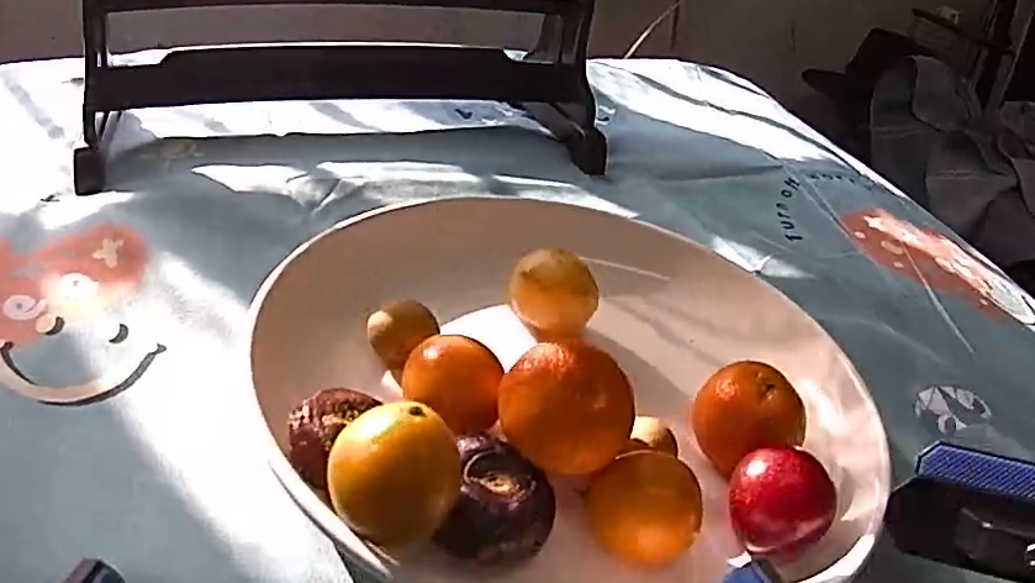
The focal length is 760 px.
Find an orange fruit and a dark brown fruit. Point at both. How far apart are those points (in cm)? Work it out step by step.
Orange fruit: pixel (568, 395), depth ≈ 23.0 cm
Dark brown fruit: pixel (307, 429), depth ≈ 23.6 cm
Difference in the image plane ≈ 8.1 cm
Depth difference = 23.6 - 23.0 = 0.6 cm
Straight-line distance = √(difference in the image plane² + depth difference²) = √(8.1² + 0.6²) = 8.1 cm
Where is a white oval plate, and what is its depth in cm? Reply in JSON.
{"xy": [684, 311], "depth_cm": 36.6}
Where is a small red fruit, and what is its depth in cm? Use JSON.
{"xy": [780, 490], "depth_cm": 22.8}
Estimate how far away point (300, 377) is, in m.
0.284
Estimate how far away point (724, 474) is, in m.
0.273
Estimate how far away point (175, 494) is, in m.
0.250
